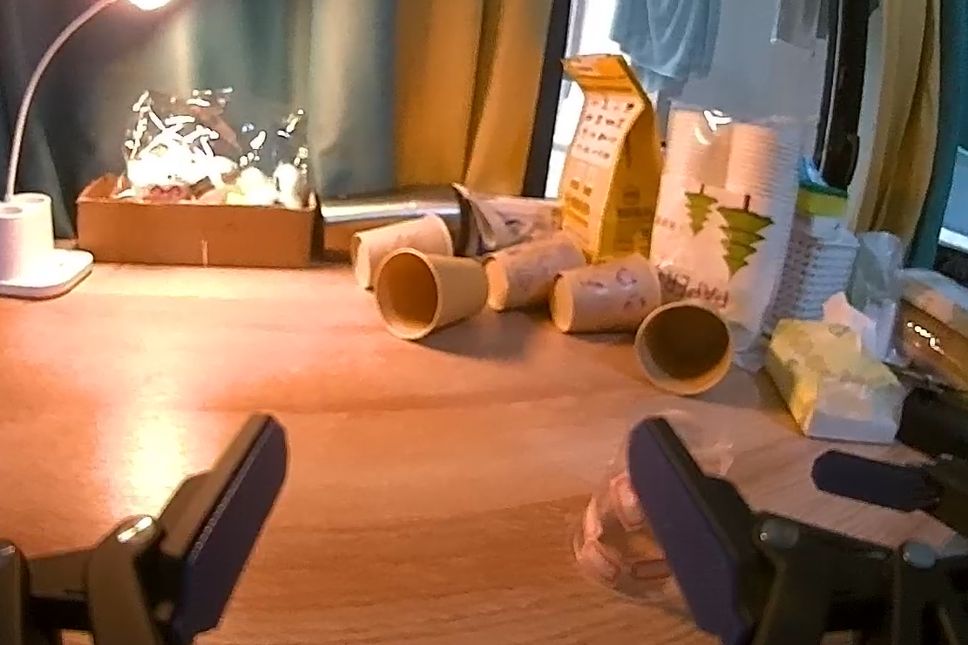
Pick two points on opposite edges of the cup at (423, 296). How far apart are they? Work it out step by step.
True size ≈ 9.3 cm
Edges: (375, 288), (483, 306)
Size in pixels = sqrt((483 - 375)^2 + (306 - 288)^2) = 109 px
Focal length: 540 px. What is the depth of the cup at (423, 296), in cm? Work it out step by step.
Depth = focal length * true size / size in pixels = 540 * 9.3 / 109 = 46.1 cm
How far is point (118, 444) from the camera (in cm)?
24.0
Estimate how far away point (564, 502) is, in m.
0.26
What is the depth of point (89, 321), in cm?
35.7
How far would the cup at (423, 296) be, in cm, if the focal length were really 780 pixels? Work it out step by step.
Depth = focal length * true size / size in pixels = 780 * 9.3 / 109 = 66.6 cm
